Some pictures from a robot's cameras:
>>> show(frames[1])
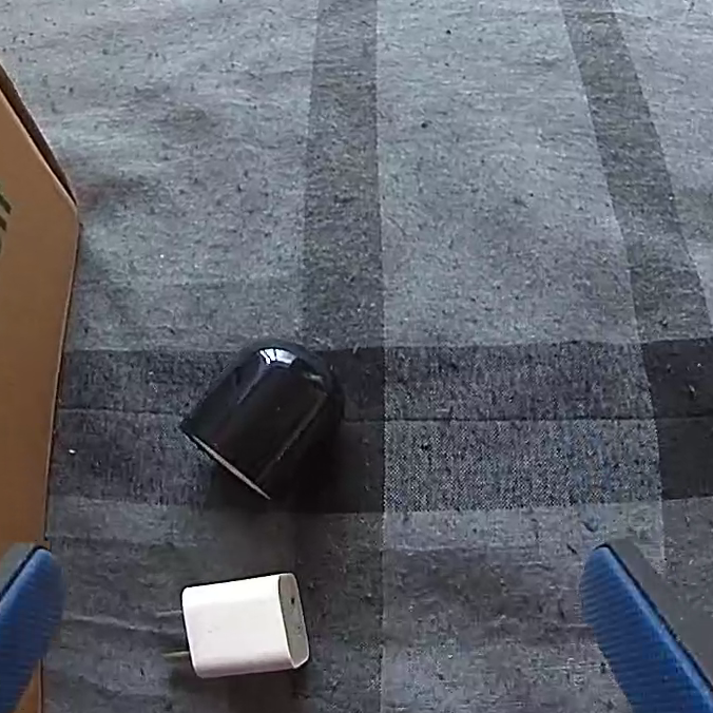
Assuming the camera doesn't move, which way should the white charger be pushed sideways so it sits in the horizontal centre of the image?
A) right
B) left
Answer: A)
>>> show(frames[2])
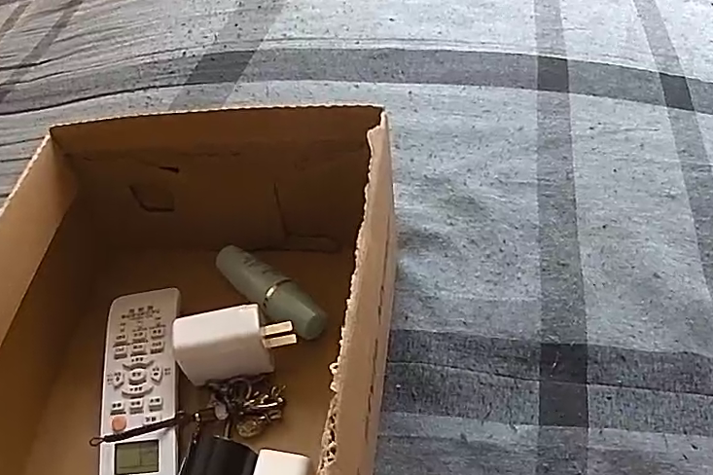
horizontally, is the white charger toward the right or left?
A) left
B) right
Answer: A)
